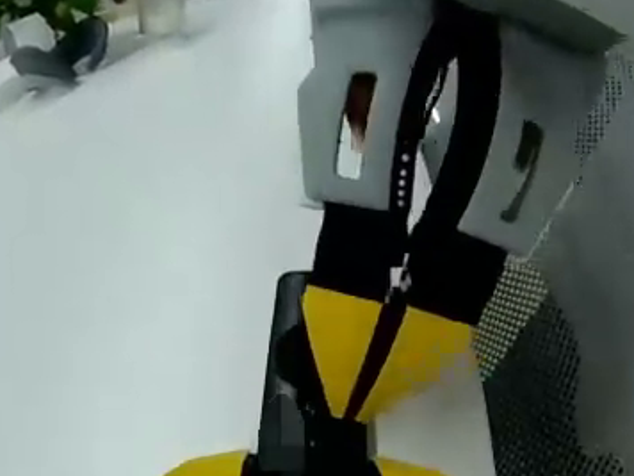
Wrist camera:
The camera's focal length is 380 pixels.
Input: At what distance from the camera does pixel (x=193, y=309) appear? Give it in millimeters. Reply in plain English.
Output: Pixel (x=193, y=309) appears at a camera distance of 184 millimeters.
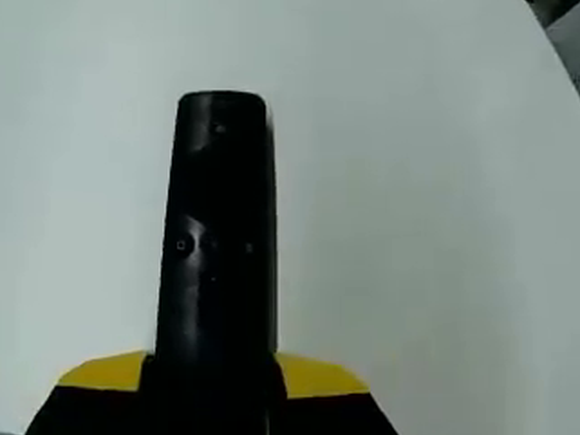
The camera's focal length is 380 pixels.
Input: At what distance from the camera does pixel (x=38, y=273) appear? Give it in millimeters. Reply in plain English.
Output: Pixel (x=38, y=273) appears at a camera distance of 141 millimeters.
